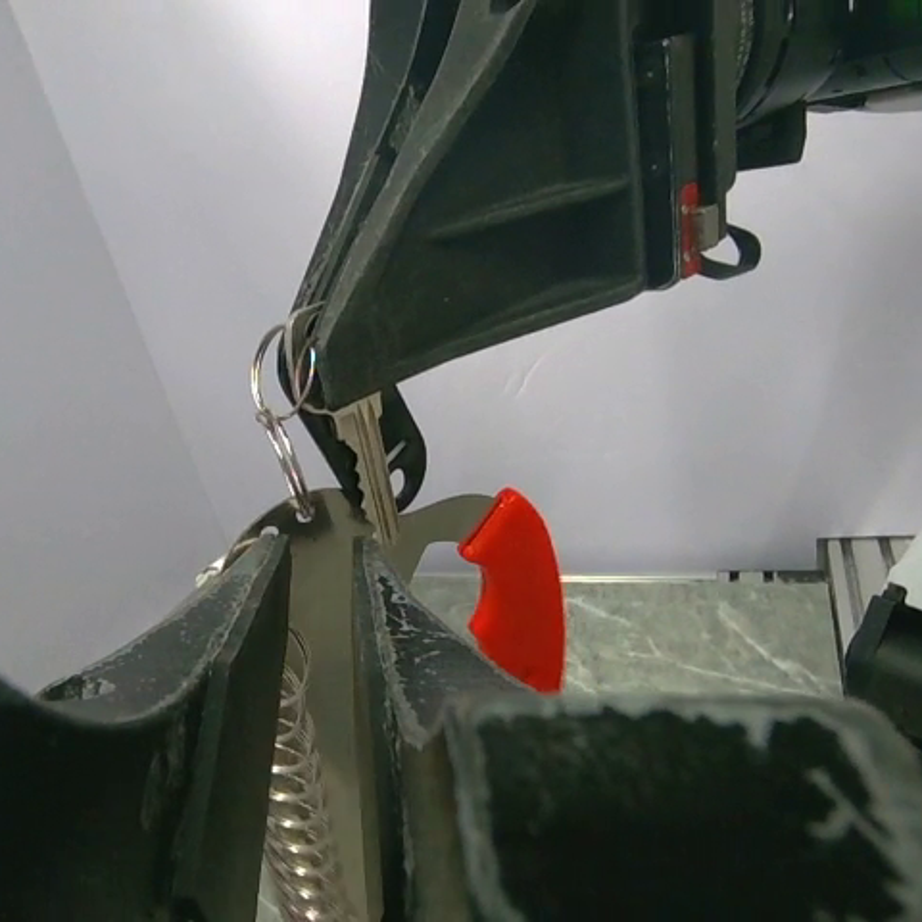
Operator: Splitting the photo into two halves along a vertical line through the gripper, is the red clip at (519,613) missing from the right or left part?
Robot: left
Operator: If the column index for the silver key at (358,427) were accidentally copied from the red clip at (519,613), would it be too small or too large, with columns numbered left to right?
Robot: too large
